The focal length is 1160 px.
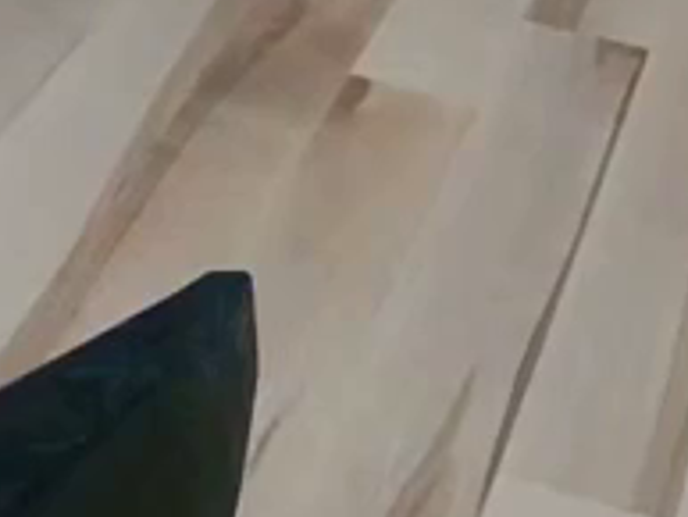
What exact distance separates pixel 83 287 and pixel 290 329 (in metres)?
0.059

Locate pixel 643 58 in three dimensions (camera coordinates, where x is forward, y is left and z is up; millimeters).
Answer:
(362, -97, 64)

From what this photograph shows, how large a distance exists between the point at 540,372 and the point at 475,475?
0.033m

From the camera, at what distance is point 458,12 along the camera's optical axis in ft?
1.247

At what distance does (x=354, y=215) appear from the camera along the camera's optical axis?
0.333 metres

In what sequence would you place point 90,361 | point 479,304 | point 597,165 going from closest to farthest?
point 90,361
point 479,304
point 597,165

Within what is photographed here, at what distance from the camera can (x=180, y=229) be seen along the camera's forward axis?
33.4cm

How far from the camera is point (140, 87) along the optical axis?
369 millimetres

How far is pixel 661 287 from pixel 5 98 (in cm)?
20.8

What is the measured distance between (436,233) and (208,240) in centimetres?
6.4

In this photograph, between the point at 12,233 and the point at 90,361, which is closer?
the point at 90,361

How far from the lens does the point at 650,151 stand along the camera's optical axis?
1.109 ft

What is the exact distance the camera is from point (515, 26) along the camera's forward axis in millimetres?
373

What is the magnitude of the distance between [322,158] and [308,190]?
13mm

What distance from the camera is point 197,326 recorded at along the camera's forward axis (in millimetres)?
95

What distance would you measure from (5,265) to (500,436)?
0.144 m

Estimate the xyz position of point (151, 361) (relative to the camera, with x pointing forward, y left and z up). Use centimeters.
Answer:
(8.9, 1.4, -0.7)

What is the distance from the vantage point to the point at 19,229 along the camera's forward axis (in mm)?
339

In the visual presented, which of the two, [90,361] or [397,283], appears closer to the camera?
[90,361]

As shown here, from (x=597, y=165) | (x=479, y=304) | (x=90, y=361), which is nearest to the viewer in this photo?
(x=90, y=361)

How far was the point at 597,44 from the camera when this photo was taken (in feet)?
1.202

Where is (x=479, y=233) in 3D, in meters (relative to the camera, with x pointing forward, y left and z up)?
(0.326, -0.039, 0.007)
